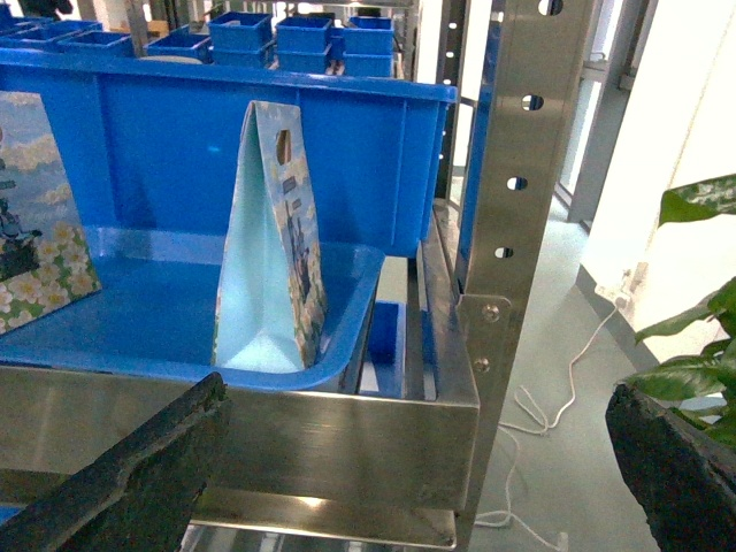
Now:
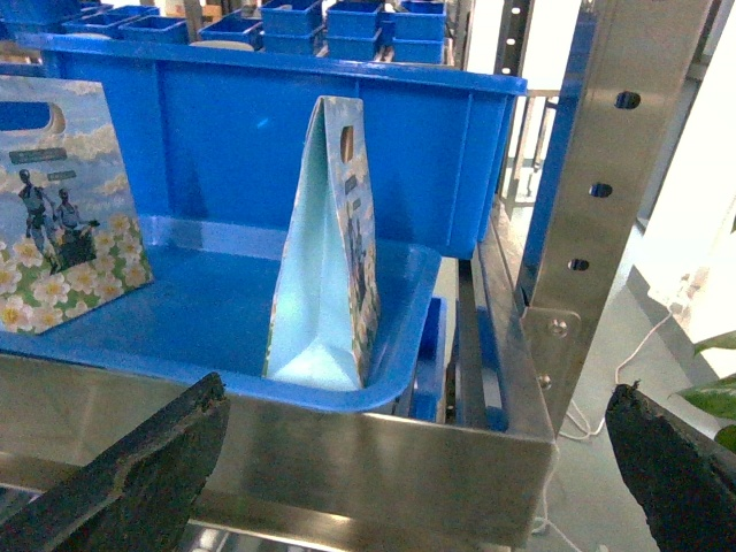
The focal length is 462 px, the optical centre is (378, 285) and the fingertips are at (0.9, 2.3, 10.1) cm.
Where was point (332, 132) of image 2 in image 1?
[265, 134]
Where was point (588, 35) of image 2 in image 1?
[495, 46]
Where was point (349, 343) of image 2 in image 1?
[291, 331]
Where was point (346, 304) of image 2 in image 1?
[287, 293]
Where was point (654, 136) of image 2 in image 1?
[559, 134]
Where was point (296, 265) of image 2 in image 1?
[237, 259]
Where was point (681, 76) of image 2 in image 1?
[575, 80]
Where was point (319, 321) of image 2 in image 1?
[263, 313]
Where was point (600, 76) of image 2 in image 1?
[507, 83]
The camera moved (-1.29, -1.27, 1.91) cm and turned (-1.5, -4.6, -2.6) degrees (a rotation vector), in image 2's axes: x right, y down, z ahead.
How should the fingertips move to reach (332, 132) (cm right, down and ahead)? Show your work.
In image 1: (265, 134)
Lens distortion: small
Without the rotation = (265, 134) rotated by (1.5, 4.6, 2.6) degrees = (310, 119)
Parallax in x = 310 - 332 = -22 px
Pixels from centre = 310 - 378 = -68 px
Depth = (focal length × move right - pixels from centre × move ahead) / parallax = (462 × (-1.29) - (-68) × 1.91) / (-22) = (-595.98 - (-129.88)) / (-22) = -466.1 / (-22) = 21.2 cm
Right of the camera = (x - centre x) × depth / focal length = (332 - 378) × 21.2 / 462 = -2.1 cm
Down from the camera = (y - centre y) × depth / focal length = (132 - 285) × 21.2 / 462 = -7.0 cm
From the fingertips = (right, down, depth) - fingertips = (-2.1, -7.0, 21.2) - (0.9, 2.3, 10.1) = (-3.0, -9.3, 11.1) cm
Would closing now pinch that exact spot? no
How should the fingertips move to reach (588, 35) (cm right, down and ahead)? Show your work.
In image 1: (495, 46)
Lens distortion: small
Without the rotation = (495, 46) rotated by (1.5, 4.6, 2.6) degrees = (549, 31)
Parallax in x = 549 - 588 = -39 px
Pixels from centre = 549 - 378 = 171 px
Depth = (focal length × move right - pixels from centre × move ahead) / parallax = (462 × (-1.29) - 171 × 1.91) / (-39) = (-595.98 - 326.61) / (-39) = -922.59 / (-39) = 23.7 cm
Right of the camera = (x - centre x) × depth / focal length = (588 - 378) × 23.7 / 462 = 10.8 cm
Down from the camera = (y - centre y) × depth / focal length = (35 - 285) × 23.7 / 462 = -12.8 cm
From the fingertips = (right, down, depth) - fingertips = (10.8, -12.8, 23.7) - (0.9, 2.3, 10.1) = (9.9, -15.1, 13.6) cm
Would closing now pinch that exact spot? no
